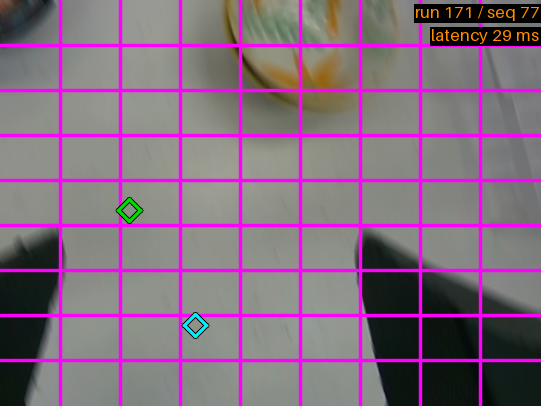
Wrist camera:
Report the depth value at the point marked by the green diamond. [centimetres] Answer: 33.4 centimeters from the camera.
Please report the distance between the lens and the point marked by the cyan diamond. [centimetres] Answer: 33.9 centimeters from the camera.
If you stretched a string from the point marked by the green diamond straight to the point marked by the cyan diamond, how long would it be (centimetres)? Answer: It's about 9.3 centimeters.
